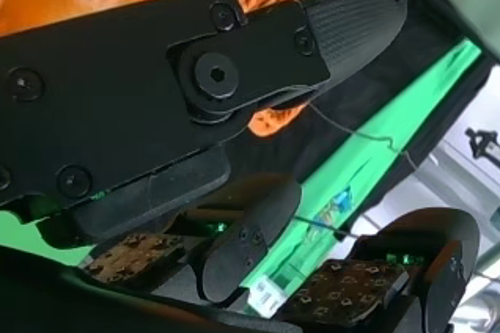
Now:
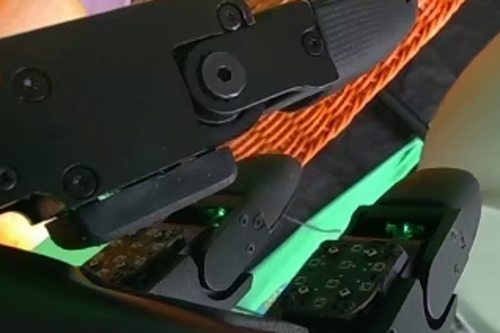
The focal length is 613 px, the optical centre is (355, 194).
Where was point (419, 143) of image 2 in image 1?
[468, 44]
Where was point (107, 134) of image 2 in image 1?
on the gripper
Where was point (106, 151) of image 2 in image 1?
on the gripper
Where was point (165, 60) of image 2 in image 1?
on the gripper
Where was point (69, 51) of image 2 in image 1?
on the gripper
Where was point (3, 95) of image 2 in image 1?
on the gripper
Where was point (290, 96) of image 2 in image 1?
on the gripper
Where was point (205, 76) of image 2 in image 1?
on the gripper
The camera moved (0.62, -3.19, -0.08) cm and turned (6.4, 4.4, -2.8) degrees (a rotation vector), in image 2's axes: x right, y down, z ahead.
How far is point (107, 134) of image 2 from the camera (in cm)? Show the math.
Same point in image 1: it moves with the camera, so can't triangulate
Depth ≈ 7.4 cm
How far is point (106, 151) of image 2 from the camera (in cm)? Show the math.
Same point in image 1: it moves with the camera, so can't triangulate
Depth ≈ 7.4 cm
